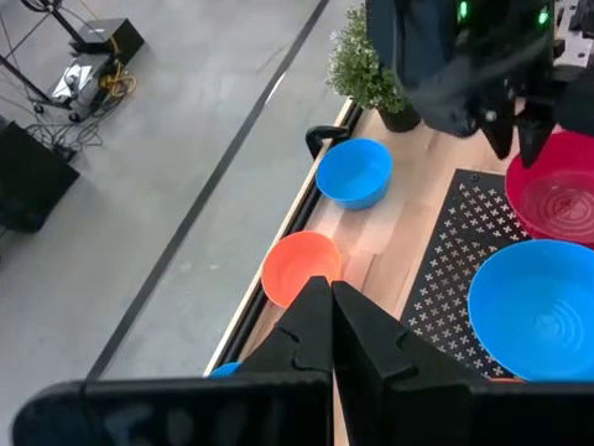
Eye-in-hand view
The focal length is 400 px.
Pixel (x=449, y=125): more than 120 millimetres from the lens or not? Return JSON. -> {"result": true}
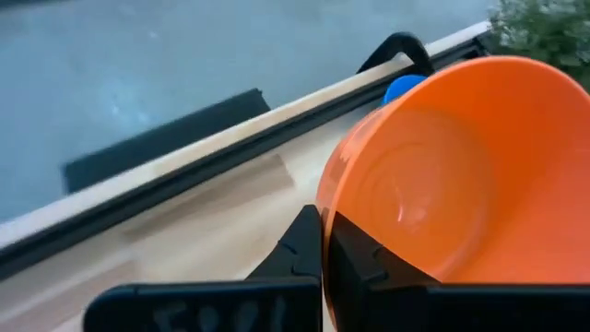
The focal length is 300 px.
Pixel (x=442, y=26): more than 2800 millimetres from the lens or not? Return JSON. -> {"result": false}
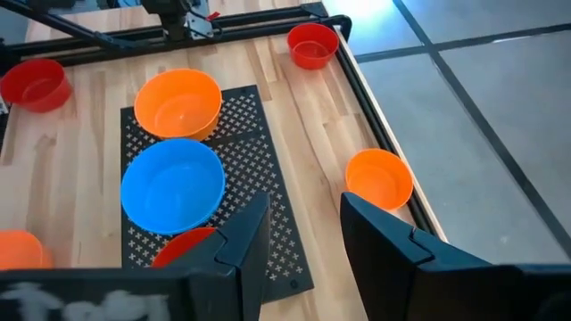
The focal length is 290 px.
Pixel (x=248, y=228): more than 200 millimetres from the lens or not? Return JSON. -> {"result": false}
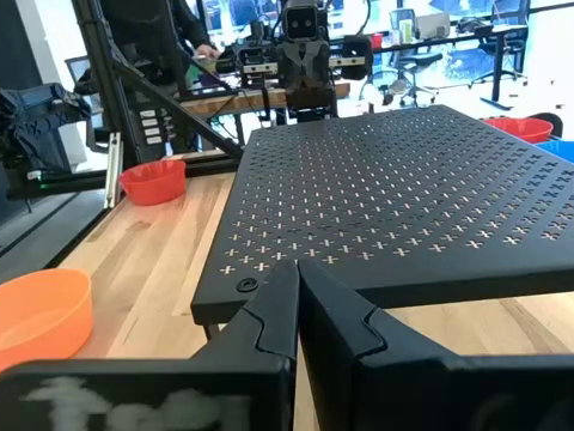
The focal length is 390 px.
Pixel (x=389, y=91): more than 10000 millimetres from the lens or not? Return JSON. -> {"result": false}
